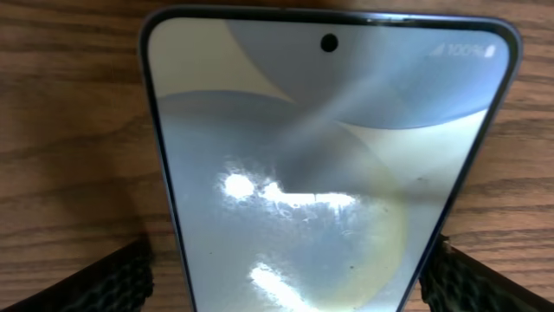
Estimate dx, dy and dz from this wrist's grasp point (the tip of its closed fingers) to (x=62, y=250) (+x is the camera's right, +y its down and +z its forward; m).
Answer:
(-0.074, -0.001, 0.002)

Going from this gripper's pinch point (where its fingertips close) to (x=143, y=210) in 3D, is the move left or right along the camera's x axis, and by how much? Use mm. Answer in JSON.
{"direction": "left", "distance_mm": 41}

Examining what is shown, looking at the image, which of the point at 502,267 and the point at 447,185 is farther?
the point at 502,267

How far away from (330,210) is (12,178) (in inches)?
3.67

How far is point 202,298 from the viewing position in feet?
0.337

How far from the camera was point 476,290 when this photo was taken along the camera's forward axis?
0.248ft

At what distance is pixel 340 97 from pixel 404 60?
0.015 m

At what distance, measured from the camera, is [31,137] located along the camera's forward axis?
75 mm

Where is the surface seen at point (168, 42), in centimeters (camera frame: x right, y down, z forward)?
(-2.3, -2.4, 5.8)

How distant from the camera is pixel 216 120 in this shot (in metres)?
0.066

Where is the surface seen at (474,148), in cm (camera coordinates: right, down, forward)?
(5.0, -0.2, 7.0)

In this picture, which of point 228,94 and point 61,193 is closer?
point 228,94

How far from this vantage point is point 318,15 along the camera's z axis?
56 millimetres

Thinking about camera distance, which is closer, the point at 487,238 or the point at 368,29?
the point at 368,29

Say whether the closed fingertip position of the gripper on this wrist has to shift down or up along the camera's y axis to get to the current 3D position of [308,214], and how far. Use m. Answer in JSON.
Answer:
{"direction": "up", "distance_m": 0.017}

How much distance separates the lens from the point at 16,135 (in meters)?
0.074

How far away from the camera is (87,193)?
0.276 feet

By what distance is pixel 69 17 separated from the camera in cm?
6.0

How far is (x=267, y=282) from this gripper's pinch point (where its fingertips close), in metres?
0.010

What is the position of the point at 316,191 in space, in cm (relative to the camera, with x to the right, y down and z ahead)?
(1.0, 1.0, 7.6)

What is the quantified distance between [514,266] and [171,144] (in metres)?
0.123

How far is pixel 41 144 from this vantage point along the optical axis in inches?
2.97

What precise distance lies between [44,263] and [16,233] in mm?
16

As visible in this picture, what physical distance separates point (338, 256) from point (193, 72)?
68mm
